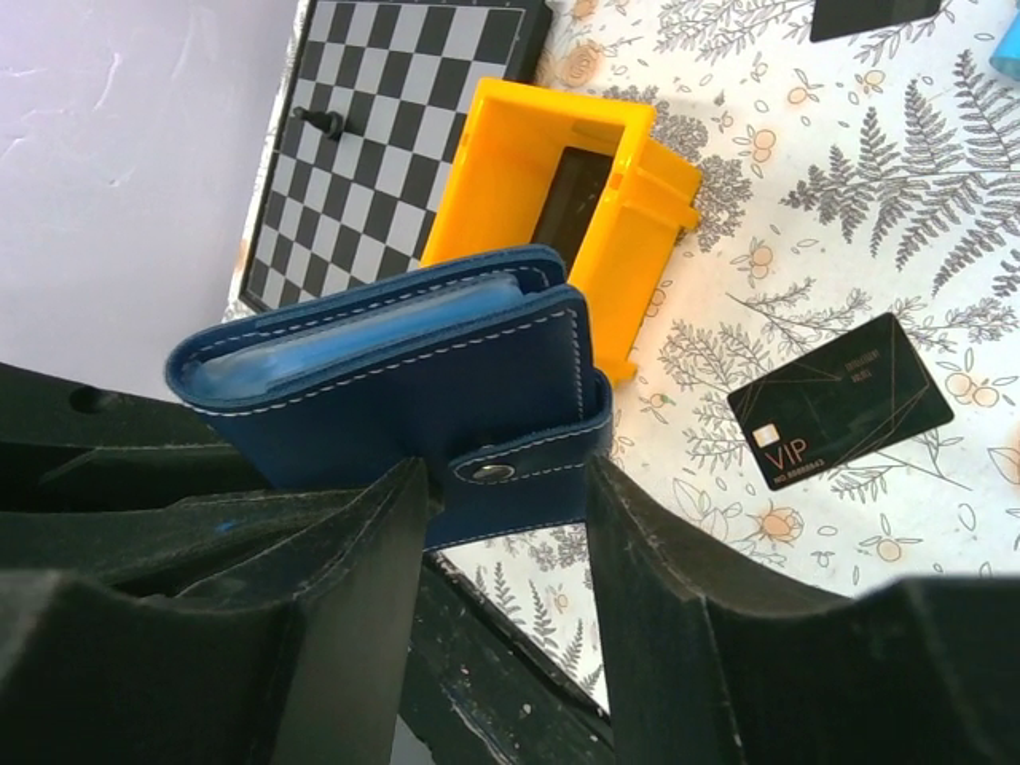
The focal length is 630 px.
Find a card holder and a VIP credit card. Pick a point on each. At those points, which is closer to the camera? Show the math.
Card holder: at (455, 365), depth ≈ 11.5 cm
VIP credit card: at (863, 394), depth ≈ 28.1 cm
Comparison: 11.5 < 28.1
Answer: card holder
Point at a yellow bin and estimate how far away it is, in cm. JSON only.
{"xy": [518, 131], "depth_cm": 36.2}
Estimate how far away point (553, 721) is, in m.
0.392
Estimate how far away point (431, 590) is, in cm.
47.3
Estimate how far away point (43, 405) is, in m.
0.136
